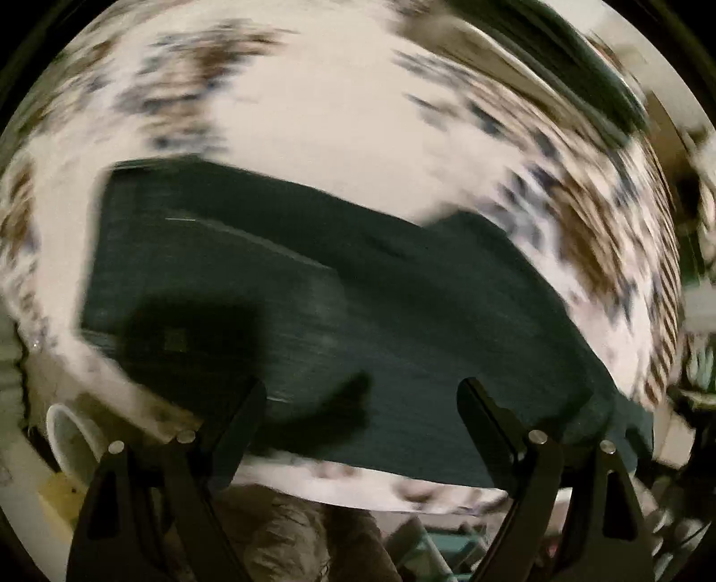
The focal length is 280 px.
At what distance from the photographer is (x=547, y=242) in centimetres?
19.3

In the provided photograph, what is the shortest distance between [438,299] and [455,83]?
0.217m

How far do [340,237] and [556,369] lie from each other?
20.9cm

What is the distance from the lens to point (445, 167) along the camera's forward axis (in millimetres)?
184

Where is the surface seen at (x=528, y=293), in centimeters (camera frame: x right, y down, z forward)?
(13.3, -0.8, 18.7)

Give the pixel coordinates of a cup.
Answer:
(72, 439)

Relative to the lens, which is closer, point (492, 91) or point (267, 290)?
point (267, 290)

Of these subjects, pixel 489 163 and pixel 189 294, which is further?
pixel 489 163

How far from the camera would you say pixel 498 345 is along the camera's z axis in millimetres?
182

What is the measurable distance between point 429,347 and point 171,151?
0.815 ft

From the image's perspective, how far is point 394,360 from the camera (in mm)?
172

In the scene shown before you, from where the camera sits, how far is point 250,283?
161 millimetres

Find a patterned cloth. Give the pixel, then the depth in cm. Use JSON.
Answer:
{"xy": [340, 112], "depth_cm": 17.5}

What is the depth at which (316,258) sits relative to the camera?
0.168 meters

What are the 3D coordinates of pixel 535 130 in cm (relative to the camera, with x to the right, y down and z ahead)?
(18.7, -18.4, 20.1)

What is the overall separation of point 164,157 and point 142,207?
0.045m

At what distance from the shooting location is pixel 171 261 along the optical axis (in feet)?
0.495

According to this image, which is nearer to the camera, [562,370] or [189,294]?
[189,294]

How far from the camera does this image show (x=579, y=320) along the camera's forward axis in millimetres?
195
